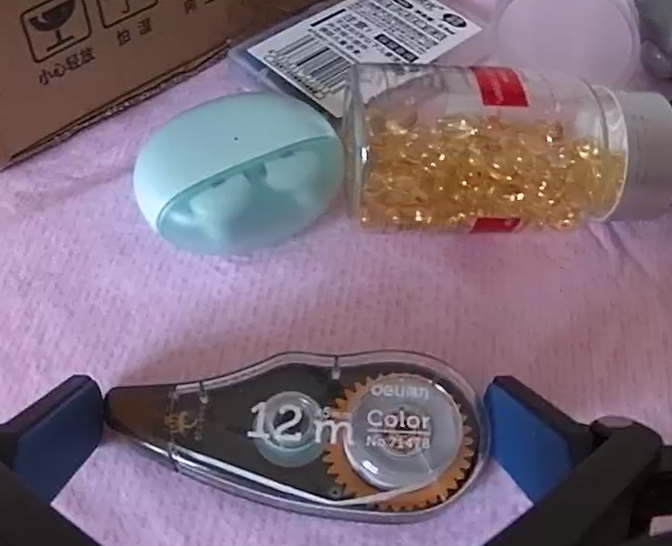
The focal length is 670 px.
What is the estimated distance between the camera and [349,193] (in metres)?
0.177

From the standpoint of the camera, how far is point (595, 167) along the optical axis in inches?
6.37

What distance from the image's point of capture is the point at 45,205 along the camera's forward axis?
0.613ft

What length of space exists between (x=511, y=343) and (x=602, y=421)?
64 millimetres

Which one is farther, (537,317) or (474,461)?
(537,317)

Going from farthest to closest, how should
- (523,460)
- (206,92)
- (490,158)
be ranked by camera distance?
(206,92) → (490,158) → (523,460)

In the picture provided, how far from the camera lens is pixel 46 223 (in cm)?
18.3

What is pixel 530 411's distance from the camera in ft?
0.410

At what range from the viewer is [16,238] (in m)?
0.180

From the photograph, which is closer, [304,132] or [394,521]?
[394,521]

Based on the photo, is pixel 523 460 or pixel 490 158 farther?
pixel 490 158

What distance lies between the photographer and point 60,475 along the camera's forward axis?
11.9 centimetres

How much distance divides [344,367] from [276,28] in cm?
13.4

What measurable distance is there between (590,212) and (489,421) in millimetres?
67

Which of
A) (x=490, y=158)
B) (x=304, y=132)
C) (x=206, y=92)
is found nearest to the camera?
(x=490, y=158)

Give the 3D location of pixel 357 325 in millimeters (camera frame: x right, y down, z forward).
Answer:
(6, 13, 171)

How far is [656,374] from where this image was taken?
166 mm

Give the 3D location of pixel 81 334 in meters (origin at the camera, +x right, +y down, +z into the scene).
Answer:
(-0.066, 0.017, 0.164)

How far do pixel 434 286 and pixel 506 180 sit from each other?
0.035 meters

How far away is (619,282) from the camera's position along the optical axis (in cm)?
18.3

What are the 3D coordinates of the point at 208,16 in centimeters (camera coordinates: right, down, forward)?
(-4.2, -8.6, 20.9)

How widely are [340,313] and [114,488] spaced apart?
0.237 ft

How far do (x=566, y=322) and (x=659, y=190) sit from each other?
4.5 centimetres
